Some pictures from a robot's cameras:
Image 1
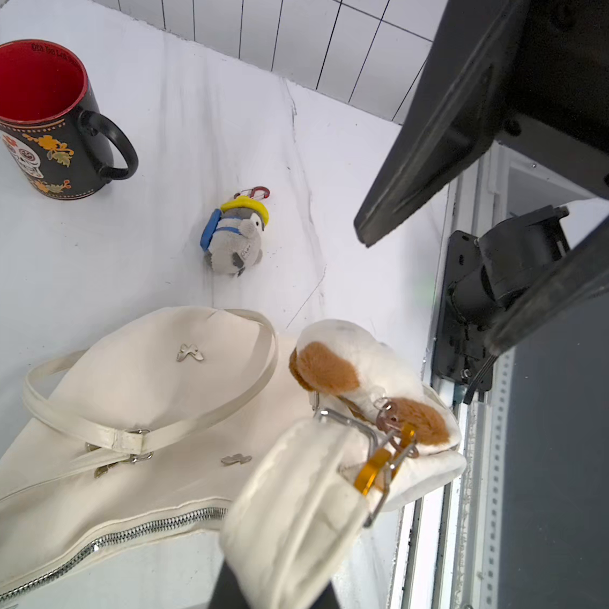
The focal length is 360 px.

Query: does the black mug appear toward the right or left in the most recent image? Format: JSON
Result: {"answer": "left"}
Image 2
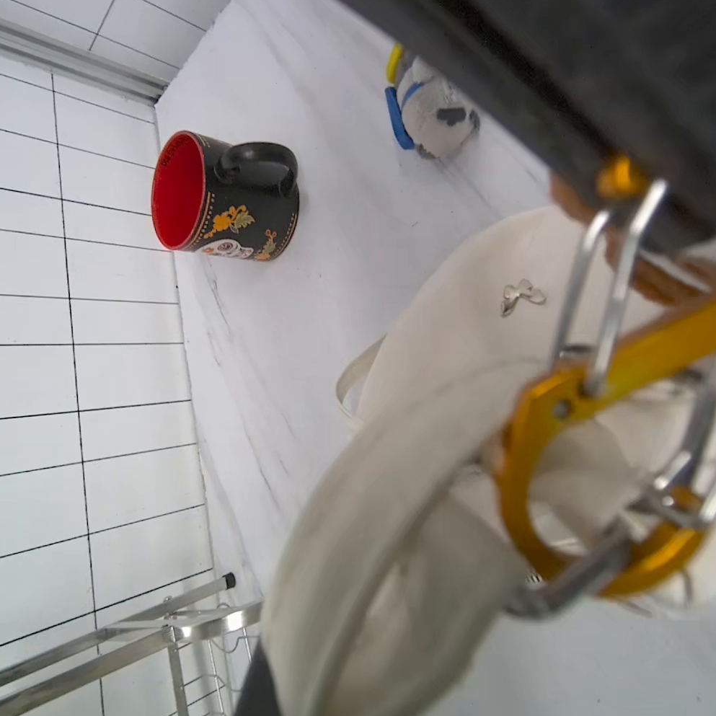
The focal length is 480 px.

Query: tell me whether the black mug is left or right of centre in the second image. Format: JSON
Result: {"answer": "left"}
